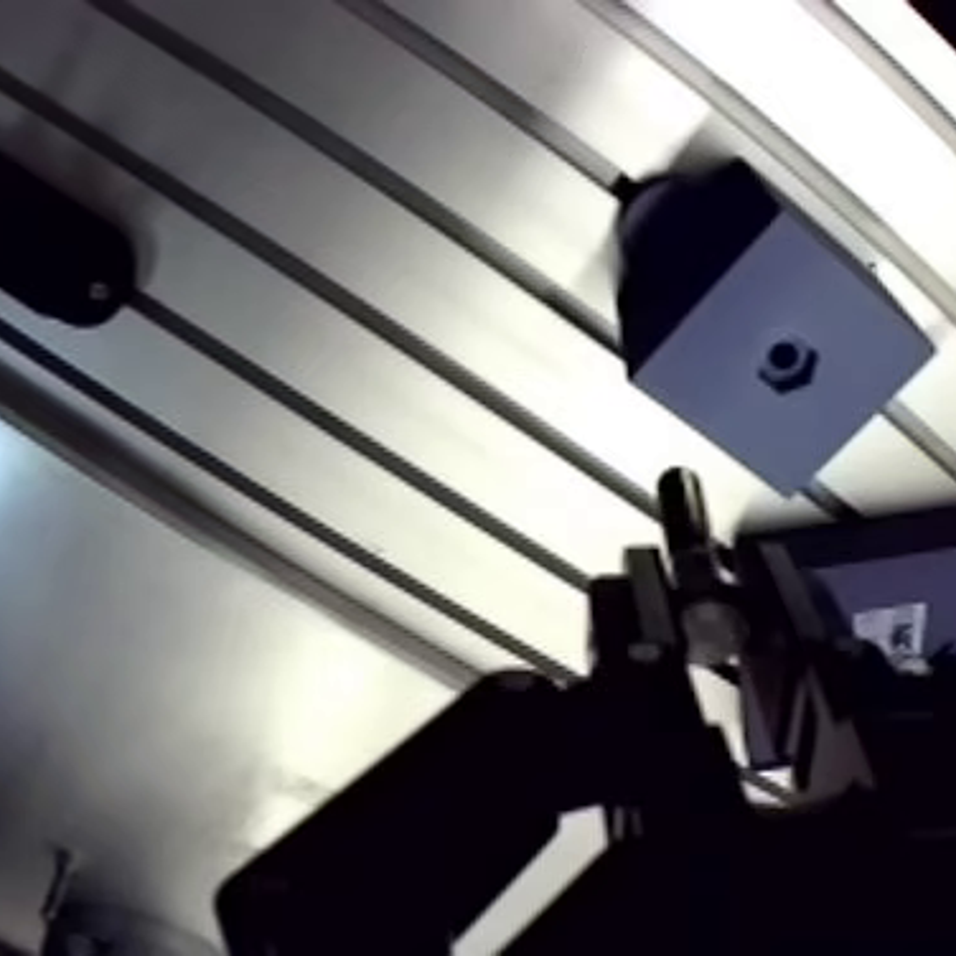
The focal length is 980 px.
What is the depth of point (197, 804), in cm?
52.1
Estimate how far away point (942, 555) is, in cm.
39.3
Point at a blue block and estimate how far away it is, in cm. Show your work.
Pixel: (769, 319)
Opposite edges: (669, 408), (823, 229)
Size in the image = √((823 − 669)² + (408 − 229)²) = 236 px
Actual size ≈ 7.6 cm
Depth = focal length × actual size / size in the image = 980 × 7.6 / 236 = 31.6 cm
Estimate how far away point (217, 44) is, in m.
0.32
